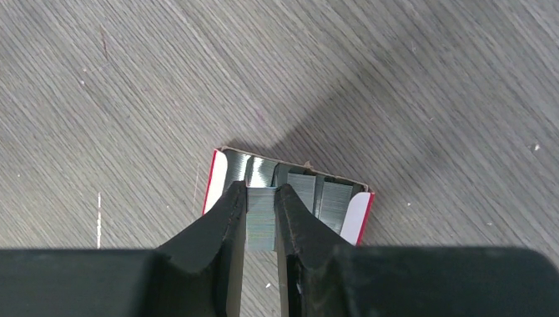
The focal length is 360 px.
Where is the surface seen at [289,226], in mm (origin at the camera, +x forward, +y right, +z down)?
(97, 2, 18)

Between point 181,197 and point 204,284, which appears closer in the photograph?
point 204,284

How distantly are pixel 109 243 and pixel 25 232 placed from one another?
5.8cm

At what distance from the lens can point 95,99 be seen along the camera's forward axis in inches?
7.04

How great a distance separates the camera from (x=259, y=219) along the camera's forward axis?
0.16 metres

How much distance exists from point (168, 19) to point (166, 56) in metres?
0.02

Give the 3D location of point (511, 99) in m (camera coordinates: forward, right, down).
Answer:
(0.141, 0.090, -0.023)

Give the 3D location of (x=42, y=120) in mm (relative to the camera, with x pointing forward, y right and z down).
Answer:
(188, -128, -21)

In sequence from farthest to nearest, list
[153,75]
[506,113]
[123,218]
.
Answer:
[123,218] → [153,75] → [506,113]

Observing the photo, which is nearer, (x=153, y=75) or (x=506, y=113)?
(x=506, y=113)

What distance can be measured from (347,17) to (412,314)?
137 millimetres

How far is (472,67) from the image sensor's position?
142 mm

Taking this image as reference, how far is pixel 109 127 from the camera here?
18.0 cm

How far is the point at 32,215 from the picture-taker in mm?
203

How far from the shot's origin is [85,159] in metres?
0.19

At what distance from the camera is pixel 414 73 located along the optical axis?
14.6cm

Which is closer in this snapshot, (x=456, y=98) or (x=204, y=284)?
(x=204, y=284)

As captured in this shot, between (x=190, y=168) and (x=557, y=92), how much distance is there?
15.6 centimetres

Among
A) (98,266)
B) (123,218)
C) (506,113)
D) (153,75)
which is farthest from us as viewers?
(123,218)

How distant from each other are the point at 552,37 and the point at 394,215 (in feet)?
0.30

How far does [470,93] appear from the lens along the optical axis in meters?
0.14

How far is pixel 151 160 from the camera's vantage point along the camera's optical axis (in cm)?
17.9

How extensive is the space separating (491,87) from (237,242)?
0.12 m
